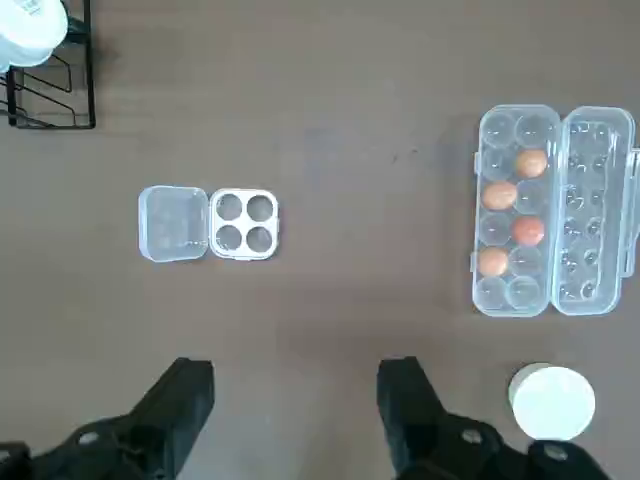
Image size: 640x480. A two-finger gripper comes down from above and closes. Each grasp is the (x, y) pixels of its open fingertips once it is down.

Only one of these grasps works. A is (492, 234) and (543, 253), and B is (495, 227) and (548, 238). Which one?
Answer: B

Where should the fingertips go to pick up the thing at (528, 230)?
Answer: [[496, 223], [547, 241]]

